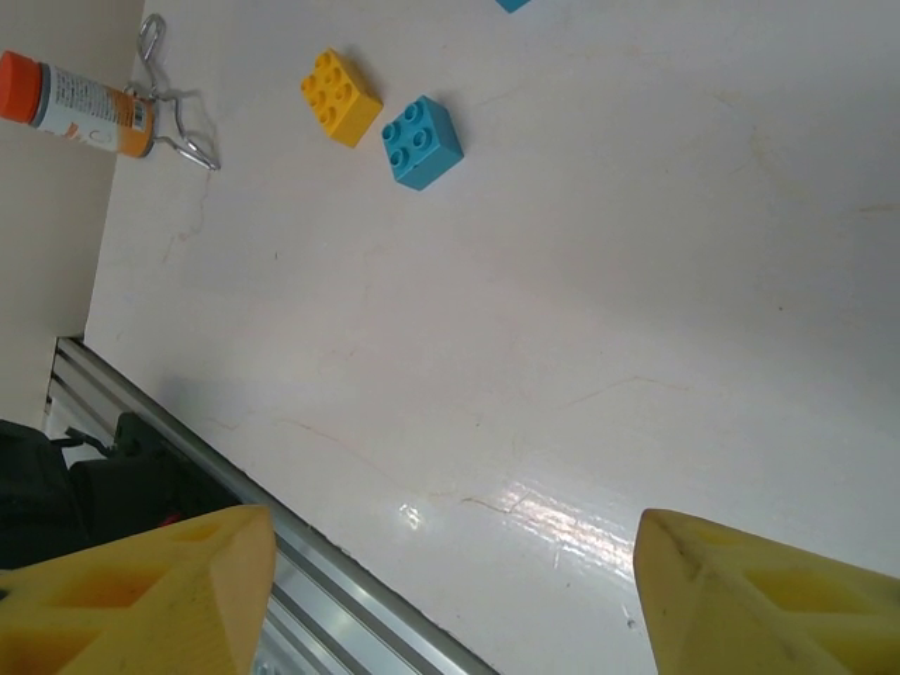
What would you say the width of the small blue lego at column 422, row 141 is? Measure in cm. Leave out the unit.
3.8

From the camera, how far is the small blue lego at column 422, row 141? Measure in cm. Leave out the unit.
26.7

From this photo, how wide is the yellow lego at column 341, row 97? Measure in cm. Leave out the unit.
3.6

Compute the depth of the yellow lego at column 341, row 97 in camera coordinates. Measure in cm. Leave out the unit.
30.7

